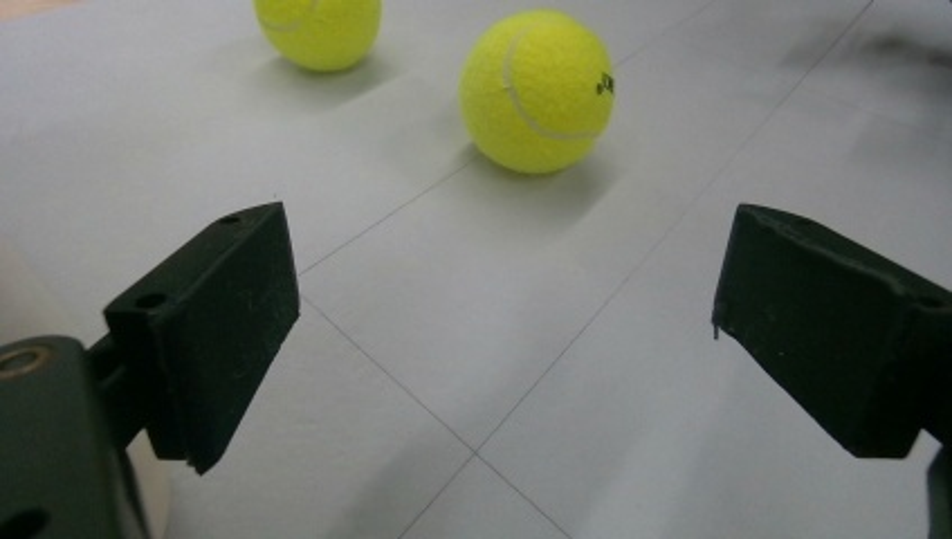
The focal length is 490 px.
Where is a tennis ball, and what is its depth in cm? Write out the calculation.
Location: (319, 30)
Endpoints: (268, 35), (373, 35)
Apparent size = 373 - 268 = 105 px
Actual size ≈ 5.4 cm
Distance = focal length × actual size / apparent size = 490 × 5.4 / 105 = 25.2 cm
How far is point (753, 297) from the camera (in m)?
0.084
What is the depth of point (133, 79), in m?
0.255
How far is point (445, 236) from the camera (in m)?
0.194
